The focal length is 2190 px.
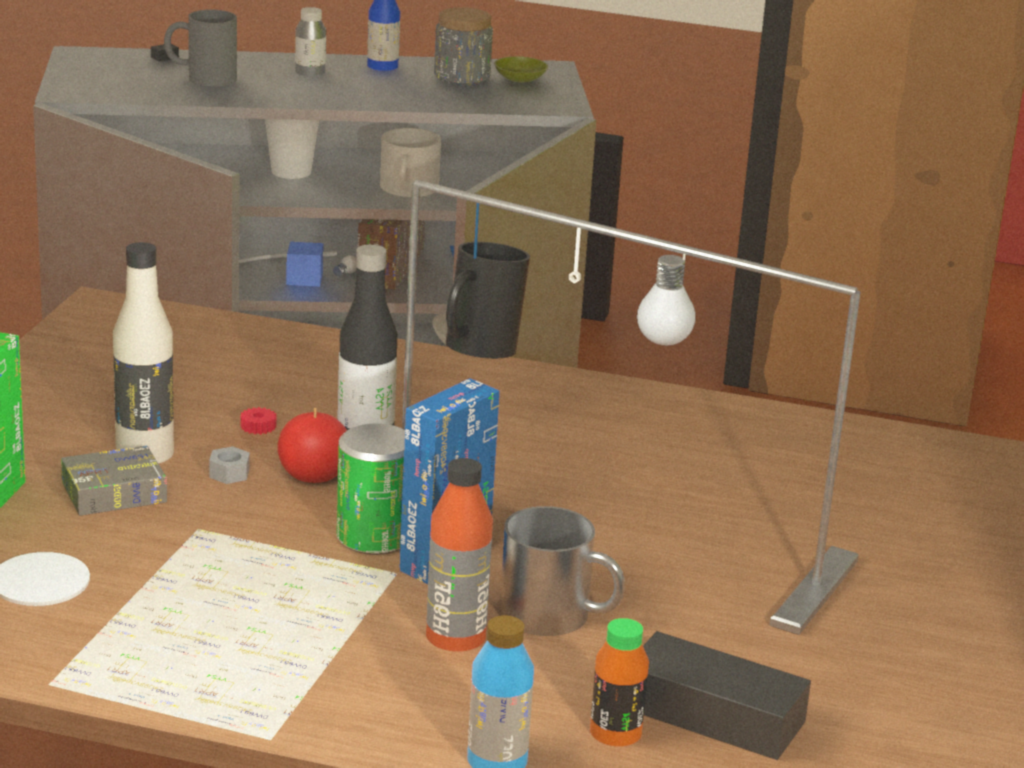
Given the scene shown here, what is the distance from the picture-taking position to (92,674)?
1.922 m

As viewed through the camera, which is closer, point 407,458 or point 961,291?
point 407,458

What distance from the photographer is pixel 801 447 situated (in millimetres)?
2393

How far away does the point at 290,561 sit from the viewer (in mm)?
2114

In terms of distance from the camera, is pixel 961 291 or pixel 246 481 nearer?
pixel 246 481

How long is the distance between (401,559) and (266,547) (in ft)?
0.451

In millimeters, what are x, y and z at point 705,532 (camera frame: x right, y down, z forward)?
(195, 150, 2212)

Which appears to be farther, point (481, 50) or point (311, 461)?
point (481, 50)

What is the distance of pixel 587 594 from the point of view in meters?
2.031

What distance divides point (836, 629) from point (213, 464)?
65.5cm

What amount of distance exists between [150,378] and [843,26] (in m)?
1.953

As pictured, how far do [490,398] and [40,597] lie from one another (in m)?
0.456

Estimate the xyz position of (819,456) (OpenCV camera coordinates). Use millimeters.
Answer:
(333, 79, 2377)

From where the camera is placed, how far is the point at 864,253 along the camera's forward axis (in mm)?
3985

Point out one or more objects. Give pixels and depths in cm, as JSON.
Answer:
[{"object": "bottle", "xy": [620, 685], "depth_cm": 184.3}]

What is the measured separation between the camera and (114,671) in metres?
1.928

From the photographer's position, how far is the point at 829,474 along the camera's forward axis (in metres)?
2.054

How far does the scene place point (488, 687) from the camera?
1787mm
